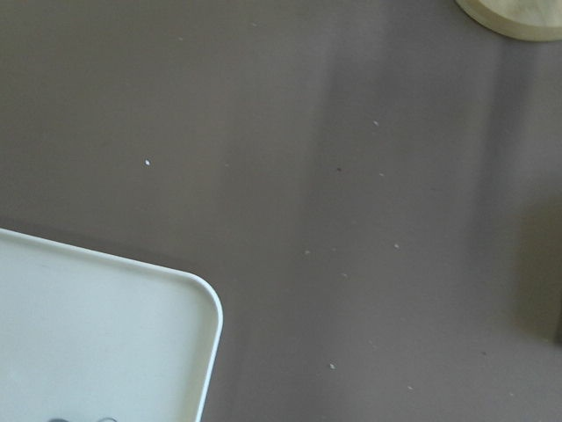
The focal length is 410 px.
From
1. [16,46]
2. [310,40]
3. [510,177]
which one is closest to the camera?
[510,177]

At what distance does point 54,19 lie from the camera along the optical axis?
13.08 inches

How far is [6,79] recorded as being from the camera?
0.33 meters

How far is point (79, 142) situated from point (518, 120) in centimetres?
33.3

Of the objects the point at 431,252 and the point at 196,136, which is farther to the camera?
the point at 196,136

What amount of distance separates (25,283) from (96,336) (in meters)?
0.07

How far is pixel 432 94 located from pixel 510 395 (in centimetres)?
22.0

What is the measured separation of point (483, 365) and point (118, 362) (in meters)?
0.27

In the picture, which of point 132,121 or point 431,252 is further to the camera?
point 132,121

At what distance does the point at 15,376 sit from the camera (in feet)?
1.03

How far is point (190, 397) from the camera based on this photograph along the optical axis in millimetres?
300

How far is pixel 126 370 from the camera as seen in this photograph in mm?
306

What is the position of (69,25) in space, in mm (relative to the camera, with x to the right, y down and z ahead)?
(-173, -150, 331)

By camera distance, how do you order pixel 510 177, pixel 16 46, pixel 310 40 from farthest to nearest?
pixel 16 46 → pixel 310 40 → pixel 510 177

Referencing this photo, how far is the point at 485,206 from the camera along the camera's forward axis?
0.29m

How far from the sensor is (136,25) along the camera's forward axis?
0.33 m

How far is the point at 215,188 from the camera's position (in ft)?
1.02

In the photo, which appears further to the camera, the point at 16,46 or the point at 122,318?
the point at 16,46

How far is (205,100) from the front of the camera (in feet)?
1.03

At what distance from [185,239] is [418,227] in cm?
17.3

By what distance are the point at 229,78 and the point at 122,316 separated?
200 millimetres

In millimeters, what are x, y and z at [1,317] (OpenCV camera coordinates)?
(-221, 85, 318)

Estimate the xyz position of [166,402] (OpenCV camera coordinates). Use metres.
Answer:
(-0.086, 0.143, 0.301)
